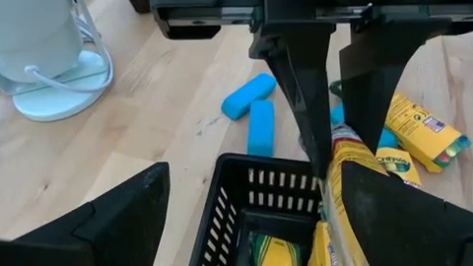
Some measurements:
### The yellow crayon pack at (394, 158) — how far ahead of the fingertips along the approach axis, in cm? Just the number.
12.0

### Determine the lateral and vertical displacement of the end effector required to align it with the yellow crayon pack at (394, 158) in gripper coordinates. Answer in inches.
4.7 to the right and 2.2 down

